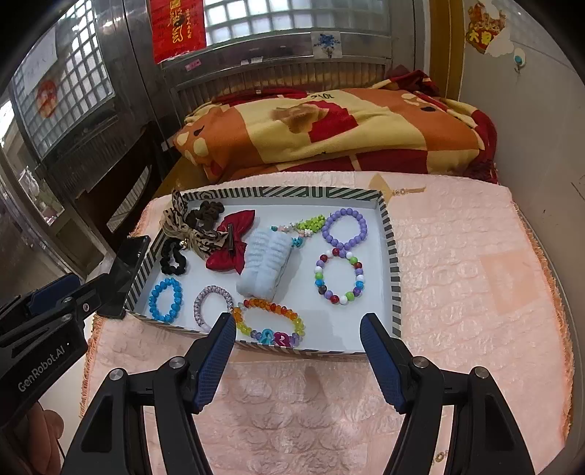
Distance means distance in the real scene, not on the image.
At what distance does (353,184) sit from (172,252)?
0.301m

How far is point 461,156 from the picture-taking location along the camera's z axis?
304mm

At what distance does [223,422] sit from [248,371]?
0.065m

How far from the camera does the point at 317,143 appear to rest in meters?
0.338

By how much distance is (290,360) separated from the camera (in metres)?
0.215

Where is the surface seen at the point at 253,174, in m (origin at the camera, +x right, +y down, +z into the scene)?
(-0.073, -0.150, 0.377)

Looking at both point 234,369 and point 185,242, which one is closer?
point 234,369

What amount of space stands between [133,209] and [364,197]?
21.97 inches

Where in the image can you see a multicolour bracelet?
(338, 277)

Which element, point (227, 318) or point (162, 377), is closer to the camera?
point (162, 377)

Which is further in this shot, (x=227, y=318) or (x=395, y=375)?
(x=227, y=318)

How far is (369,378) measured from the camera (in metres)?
0.195

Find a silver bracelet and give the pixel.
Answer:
[211,303]

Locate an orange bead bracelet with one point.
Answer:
(268,319)

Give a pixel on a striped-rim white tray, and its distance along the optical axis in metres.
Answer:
(391, 263), 0.240 metres

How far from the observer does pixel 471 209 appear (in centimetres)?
30.2

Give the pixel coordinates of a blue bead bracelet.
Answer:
(164,300)

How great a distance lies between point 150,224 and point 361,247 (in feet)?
1.235

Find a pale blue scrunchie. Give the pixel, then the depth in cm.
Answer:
(265, 264), 24.1 cm

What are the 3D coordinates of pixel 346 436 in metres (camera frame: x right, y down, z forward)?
(0.049, 0.170, 0.163)

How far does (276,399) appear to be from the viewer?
0.632ft

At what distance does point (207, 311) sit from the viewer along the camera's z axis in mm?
254

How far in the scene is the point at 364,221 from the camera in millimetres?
303
